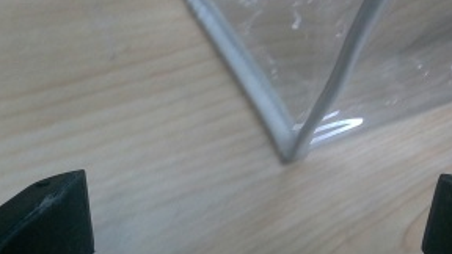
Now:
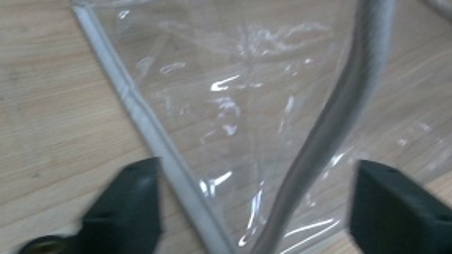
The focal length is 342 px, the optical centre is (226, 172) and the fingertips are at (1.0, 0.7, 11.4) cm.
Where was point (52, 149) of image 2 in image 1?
[126, 39]
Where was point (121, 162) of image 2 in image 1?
[189, 53]
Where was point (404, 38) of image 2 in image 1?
out of view
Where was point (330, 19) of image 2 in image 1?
out of view
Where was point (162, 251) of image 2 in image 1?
[221, 125]
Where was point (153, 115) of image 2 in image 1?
[219, 13]
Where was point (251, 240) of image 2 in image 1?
[303, 121]
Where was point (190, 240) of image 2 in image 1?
[249, 118]
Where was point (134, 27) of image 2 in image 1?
out of view
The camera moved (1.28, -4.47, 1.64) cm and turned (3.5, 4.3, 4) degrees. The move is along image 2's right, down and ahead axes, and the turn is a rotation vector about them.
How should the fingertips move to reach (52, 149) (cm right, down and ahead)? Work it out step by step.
Match in image 1: (126, 39)
Lens distortion: small
Without the rotation = (126, 39) rotated by (-3.5, -4.3, -4) degrees = (91, 68)
Parallax in y = 68 - 149 = -81 px
Pixels from centre = 68 - 172 = -104 px
Depth = (focal length * move down - pixels from centre * move ahead) / parallax = (342 * (-4.47) - (-104) * 1.64) / (-81) = (-1528.74 - (-170.56)) / (-81) = -1358.18 / (-81) = 16.8 cm
Right of the camera = (x - centre x) * depth / focal length = (52 - 226) * 16.8 / 342 = -8.5 cm
Down from the camera = (y - centre y) * depth / focal length = (149 - 172) * 16.8 / 342 = -1.1 cm
From the fingertips = (right, down, depth) - fingertips = (-8.5, -1.1, 16.8) - (1.0, 0.7, 11.4) = (-9.5, -1.8, 5.4) cm
Between the fingers? no
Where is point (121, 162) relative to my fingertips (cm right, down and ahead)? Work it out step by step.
Match in image 1: (189, 53)
Lens distortion: small
Without the rotation = (189, 53) rotated by (-3.5, -4.3, -4) degrees = (156, 78)
Parallax in y = 78 - 162 = -84 px
Pixels from centre = 78 - 172 = -94 px
Depth = (focal length * move down - pixels from centre * move ahead) / parallax = (342 * (-4.47) - (-94) * 1.64) / (-84) = (-1528.74 - (-154.16)) / (-84) = -1374.58 / (-84) = 16.4 cm
Right of the camera = (x - centre x) * depth / focal length = (121 - 226) * 16.4 / 342 = -5.0 cm
Down from the camera = (y - centre y) * depth / focal length = (162 - 172) * 16.4 / 342 = -0.5 cm
From the fingertips = (right, down, depth) - fingertips = (-5.0, -0.5, 16.4) - (1.0, 0.7, 11.4) = (-6.0, -1.2, 5.0) cm
Between the fingers? no
